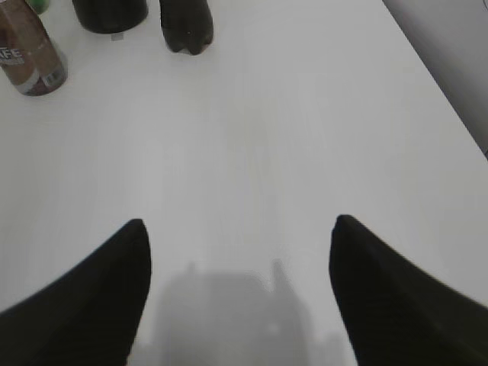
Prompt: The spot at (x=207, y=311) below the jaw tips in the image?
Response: Yes.

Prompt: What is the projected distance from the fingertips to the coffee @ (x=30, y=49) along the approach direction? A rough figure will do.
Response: 0.26 metres.

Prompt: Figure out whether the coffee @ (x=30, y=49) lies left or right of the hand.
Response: Left.

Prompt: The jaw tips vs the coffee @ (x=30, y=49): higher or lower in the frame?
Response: Lower.

